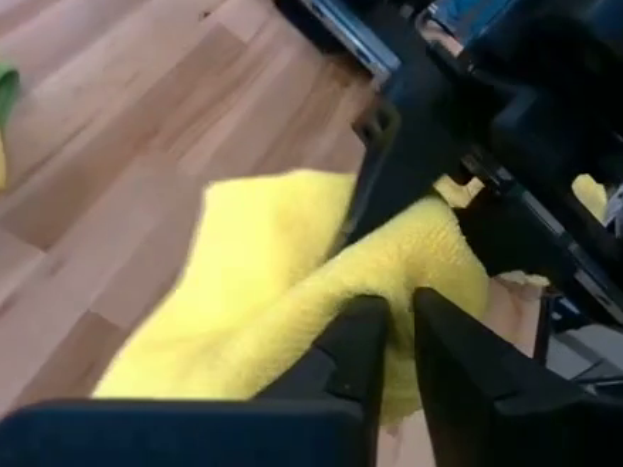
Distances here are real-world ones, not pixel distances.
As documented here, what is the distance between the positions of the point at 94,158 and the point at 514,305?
0.452 meters

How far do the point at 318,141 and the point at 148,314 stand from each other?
0.241 meters

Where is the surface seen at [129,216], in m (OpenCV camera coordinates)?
(-0.140, -0.013, 0.374)

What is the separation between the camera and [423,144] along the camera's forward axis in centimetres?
13.2

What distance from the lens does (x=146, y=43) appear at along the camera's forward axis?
0.441 meters

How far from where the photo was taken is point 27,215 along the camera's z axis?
1.132 ft

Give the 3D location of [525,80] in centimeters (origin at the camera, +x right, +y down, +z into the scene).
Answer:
(6.0, -4.3, 12.3)

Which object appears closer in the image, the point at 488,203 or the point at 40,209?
the point at 488,203

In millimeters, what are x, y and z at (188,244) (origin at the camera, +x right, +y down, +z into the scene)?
(-98, 9, 385)

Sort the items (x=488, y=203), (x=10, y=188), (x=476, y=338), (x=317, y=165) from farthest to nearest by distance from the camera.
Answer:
(x=317, y=165)
(x=10, y=188)
(x=488, y=203)
(x=476, y=338)

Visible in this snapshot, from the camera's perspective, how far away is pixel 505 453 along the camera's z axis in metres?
0.054

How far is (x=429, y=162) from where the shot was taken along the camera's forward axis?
13.3 centimetres

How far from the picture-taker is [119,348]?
1.102 ft

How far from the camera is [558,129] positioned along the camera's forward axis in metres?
0.125

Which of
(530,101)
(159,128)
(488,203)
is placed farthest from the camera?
(159,128)

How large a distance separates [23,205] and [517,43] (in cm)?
34.6

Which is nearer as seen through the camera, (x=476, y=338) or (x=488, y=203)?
(x=476, y=338)

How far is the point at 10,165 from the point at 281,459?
388mm

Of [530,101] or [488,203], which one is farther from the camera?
[488,203]

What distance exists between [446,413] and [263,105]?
1.417 feet

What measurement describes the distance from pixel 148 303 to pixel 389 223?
270 mm

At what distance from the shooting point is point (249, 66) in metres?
0.484

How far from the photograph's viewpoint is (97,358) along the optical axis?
328 millimetres
